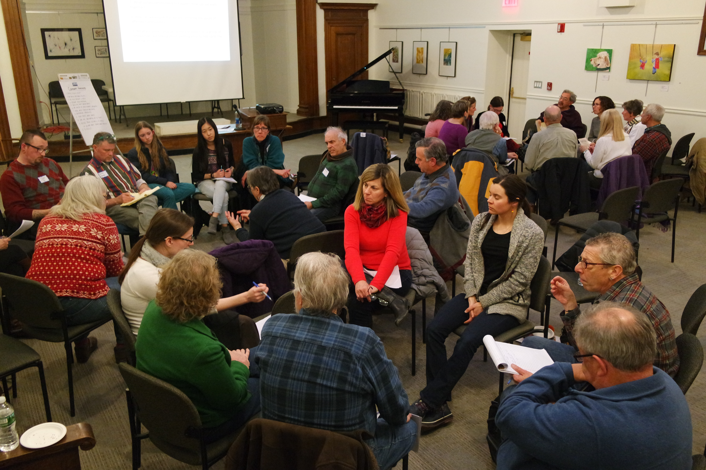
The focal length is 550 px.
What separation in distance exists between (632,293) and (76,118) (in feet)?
19.8

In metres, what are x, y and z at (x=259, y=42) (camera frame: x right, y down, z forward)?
(-2.05, -4.23, 12.02)

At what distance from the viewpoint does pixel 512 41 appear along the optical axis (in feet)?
29.9

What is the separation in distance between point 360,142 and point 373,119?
486cm

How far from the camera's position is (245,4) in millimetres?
11656

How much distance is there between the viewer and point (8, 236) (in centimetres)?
412

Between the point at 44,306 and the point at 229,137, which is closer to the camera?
the point at 44,306

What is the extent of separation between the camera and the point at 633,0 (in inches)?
274

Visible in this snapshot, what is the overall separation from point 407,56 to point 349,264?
8.49 meters

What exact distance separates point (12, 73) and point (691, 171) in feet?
29.8

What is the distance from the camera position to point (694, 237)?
554 cm

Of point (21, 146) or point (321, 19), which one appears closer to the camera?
point (21, 146)

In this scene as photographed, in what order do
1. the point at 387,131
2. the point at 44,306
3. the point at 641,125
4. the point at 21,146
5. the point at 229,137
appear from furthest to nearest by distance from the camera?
the point at 387,131, the point at 229,137, the point at 641,125, the point at 21,146, the point at 44,306

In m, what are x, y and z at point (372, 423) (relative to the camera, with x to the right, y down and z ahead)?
(0.07, 0.65, 1.88)

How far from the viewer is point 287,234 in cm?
369

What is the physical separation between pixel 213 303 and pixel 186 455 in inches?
22.9

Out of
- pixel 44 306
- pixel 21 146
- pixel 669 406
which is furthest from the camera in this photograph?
pixel 21 146

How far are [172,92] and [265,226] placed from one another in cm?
703

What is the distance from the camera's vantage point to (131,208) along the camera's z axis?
4672 mm

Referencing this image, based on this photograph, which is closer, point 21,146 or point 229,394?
point 229,394

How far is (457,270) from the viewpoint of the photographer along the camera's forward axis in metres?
3.42

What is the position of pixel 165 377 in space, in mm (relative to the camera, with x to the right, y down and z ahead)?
(-682, 521, 1996)

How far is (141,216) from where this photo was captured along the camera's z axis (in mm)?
4629
